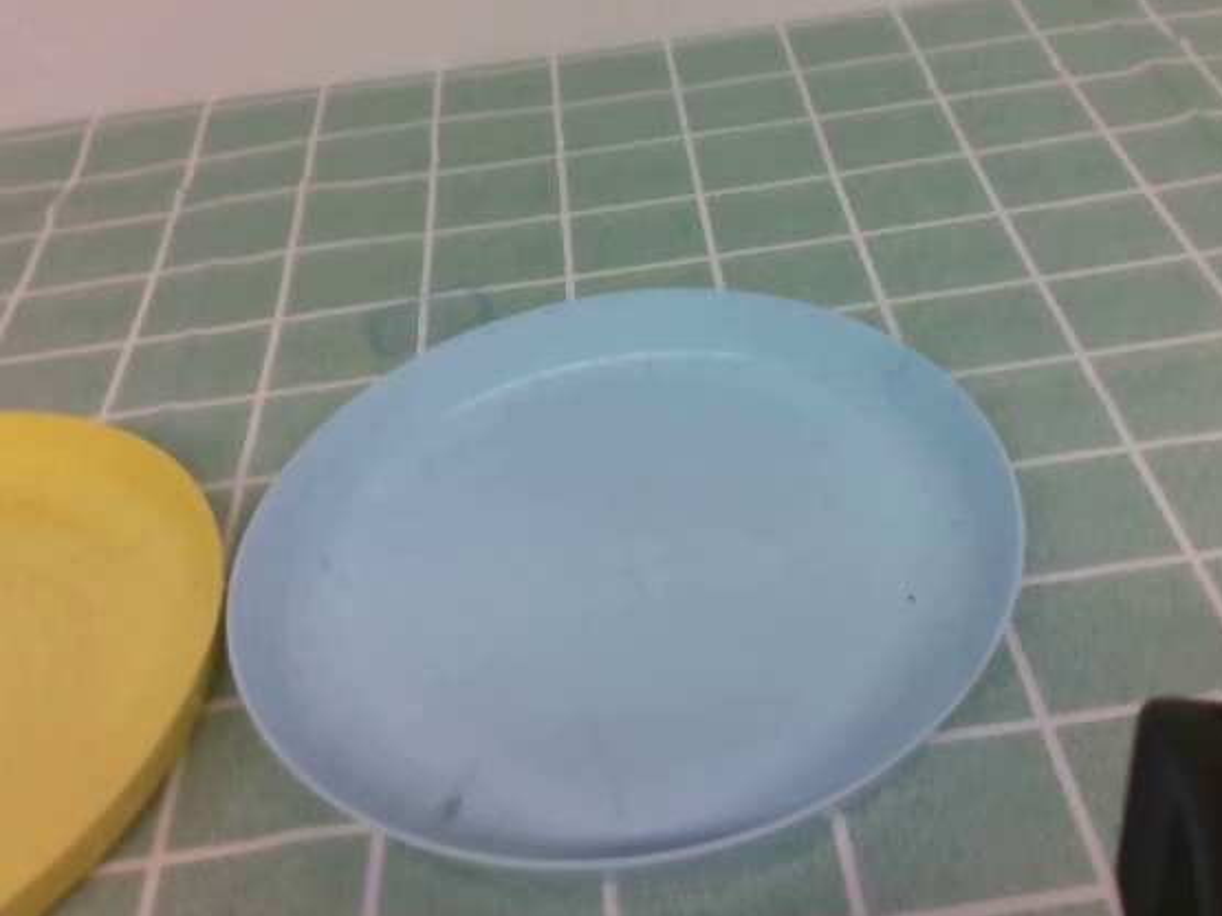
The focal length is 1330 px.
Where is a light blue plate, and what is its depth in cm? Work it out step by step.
Pixel: (639, 571)
Edges: (232, 653), (1018, 507)
Size in pixels = √((1018 − 232)² + (653 − 507)²) = 799 px
Physical size ≈ 18.9 cm
Distance = focal length × physical size / size in pixels = 1330 × 18.9 / 799 = 31.5 cm
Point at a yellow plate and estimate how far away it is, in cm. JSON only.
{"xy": [111, 538], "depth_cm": 35.8}
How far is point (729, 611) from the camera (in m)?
0.323
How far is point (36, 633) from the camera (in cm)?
33.7
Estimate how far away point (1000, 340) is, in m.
0.389
